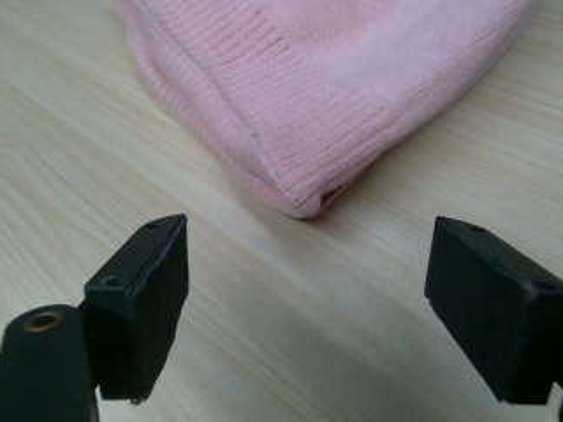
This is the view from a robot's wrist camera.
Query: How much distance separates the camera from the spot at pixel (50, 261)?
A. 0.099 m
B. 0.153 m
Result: B
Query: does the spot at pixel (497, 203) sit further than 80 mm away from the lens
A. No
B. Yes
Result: B
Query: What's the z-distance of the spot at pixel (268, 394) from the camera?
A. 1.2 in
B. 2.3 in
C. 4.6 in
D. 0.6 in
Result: C
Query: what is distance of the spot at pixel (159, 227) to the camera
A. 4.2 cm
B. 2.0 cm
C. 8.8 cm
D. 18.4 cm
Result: C
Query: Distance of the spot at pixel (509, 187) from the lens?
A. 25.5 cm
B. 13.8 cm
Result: B
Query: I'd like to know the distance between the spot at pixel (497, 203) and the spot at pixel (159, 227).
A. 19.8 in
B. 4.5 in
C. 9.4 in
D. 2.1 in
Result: B
